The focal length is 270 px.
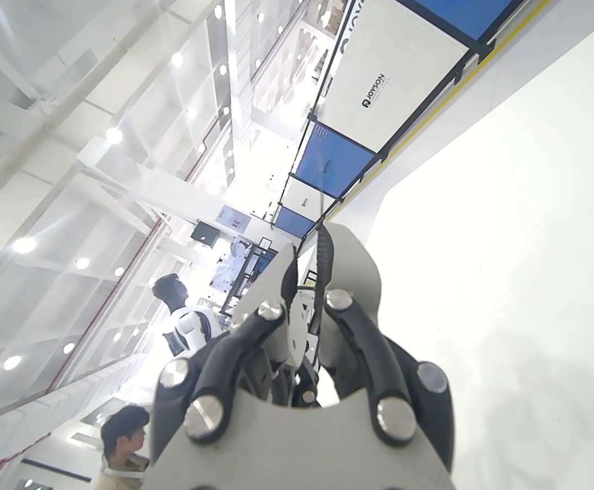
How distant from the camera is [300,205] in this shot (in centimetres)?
446.4

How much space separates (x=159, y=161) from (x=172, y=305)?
414.0 cm

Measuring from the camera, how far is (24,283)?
3.725 metres

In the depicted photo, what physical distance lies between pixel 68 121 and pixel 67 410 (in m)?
5.237

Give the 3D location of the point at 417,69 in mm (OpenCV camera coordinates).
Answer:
(1039, -1487, 2087)

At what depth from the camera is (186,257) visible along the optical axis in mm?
5801

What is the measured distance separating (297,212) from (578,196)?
4.407m

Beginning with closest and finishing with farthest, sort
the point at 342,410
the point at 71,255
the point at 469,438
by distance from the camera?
the point at 342,410
the point at 469,438
the point at 71,255

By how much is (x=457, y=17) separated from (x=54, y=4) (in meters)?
4.156

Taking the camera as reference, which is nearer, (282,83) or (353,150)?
(353,150)

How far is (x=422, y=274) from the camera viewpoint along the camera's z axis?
1.300 ft

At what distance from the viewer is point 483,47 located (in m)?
1.791

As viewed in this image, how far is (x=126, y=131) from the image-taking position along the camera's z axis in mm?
4057

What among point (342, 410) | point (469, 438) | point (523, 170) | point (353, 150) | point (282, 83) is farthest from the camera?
point (282, 83)

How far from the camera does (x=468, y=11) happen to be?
1674mm

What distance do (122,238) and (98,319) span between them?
5.667 ft

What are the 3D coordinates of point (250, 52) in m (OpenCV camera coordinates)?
(-0.903, -3.900, 5.156)

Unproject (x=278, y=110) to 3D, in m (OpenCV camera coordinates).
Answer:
(-0.377, -3.184, 6.023)

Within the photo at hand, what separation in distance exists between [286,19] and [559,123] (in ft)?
24.331

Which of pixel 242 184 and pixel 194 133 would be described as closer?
pixel 194 133

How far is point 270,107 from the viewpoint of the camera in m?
5.997

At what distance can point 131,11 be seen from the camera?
11.904 feet

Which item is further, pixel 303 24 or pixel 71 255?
pixel 303 24
